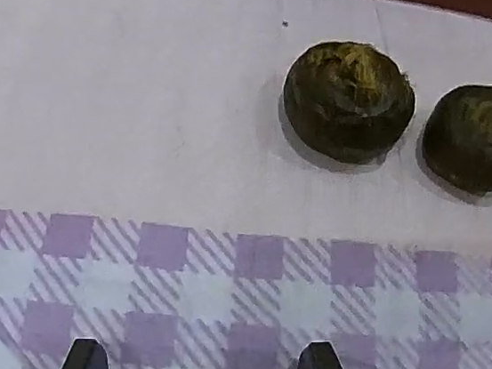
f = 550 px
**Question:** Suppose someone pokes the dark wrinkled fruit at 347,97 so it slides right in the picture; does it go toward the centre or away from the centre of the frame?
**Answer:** away from the centre

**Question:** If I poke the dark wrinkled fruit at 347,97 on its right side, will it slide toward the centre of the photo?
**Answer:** yes

